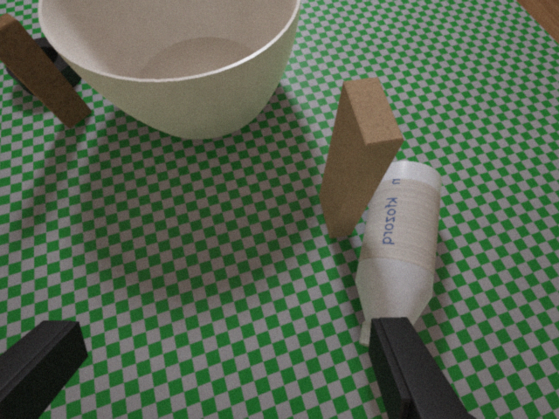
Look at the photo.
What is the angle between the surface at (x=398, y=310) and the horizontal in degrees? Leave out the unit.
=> 25
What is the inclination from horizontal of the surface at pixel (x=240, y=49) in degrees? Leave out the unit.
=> 1
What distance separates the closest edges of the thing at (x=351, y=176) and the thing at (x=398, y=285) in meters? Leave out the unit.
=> 0.006
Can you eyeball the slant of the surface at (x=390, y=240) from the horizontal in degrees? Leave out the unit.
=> 27
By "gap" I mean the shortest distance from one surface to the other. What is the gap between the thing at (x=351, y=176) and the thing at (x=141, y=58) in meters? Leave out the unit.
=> 0.072
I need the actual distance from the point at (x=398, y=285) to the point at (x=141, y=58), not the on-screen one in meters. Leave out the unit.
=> 0.315
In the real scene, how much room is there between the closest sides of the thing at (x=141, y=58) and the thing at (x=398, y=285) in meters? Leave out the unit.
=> 0.106
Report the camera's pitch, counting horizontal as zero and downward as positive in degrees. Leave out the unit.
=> 66
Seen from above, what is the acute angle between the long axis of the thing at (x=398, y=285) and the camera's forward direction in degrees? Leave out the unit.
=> 19
